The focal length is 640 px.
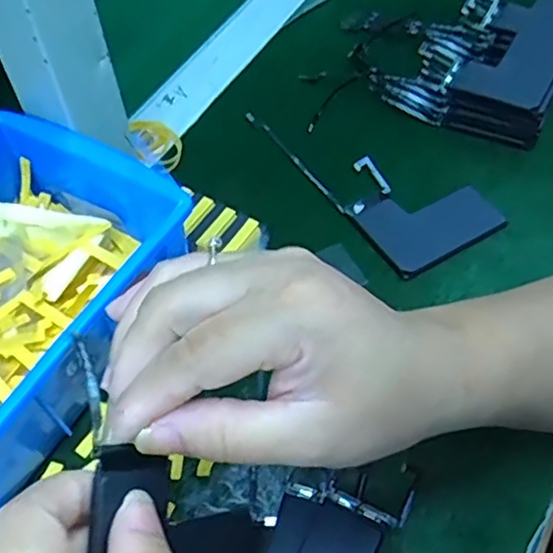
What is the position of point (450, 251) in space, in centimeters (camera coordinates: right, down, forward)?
(10.2, -1.4, 37.6)

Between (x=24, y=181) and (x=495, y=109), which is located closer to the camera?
(x=24, y=181)

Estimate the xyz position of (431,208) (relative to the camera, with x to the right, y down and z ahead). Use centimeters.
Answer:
(9.4, -4.1, 39.3)

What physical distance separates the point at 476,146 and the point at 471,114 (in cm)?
2.2

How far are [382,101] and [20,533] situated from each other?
1.221ft

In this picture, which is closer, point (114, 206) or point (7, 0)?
point (7, 0)

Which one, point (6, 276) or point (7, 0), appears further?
point (6, 276)

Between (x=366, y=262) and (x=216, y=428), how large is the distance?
203 millimetres

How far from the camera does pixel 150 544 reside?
0.604 feet

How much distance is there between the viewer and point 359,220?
1.290 feet

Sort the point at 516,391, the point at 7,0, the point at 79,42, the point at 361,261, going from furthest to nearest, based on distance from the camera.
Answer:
the point at 361,261, the point at 79,42, the point at 7,0, the point at 516,391

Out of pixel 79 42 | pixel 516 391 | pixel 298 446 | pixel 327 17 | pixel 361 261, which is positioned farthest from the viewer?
pixel 327 17

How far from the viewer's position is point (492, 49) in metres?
0.477

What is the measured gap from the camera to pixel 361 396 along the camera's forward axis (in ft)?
0.640

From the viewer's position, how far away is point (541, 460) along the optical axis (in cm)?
30.1

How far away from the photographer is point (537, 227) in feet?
1.290

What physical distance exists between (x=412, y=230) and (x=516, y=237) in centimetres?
6.4

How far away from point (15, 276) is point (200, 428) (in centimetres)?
20.1

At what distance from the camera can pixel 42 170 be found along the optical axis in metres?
0.378

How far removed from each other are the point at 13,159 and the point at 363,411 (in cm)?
27.6

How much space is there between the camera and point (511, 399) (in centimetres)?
24.4

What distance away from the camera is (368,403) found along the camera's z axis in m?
0.196

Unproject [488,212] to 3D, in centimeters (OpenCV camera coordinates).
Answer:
(12.8, -3.8, 39.1)
